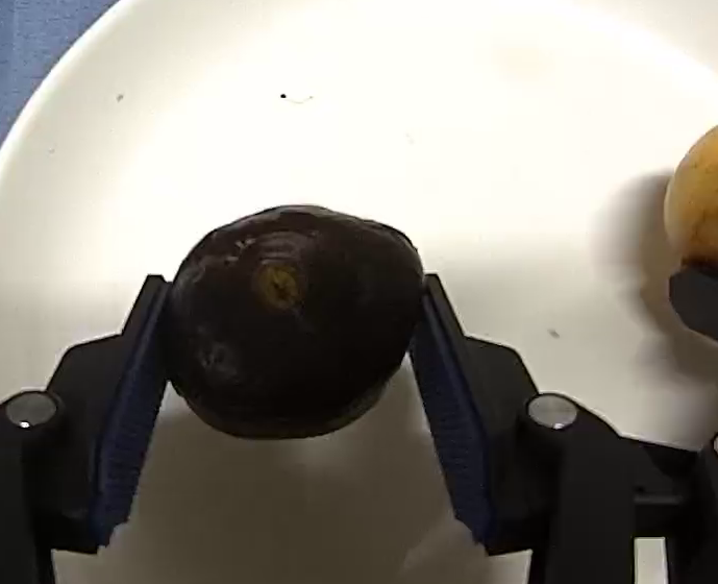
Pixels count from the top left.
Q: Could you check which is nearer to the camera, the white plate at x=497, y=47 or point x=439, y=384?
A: point x=439, y=384
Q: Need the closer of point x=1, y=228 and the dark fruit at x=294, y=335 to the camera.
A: the dark fruit at x=294, y=335
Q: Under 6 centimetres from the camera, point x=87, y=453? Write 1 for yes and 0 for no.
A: 0
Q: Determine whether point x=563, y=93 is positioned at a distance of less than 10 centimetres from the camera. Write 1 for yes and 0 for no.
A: 0
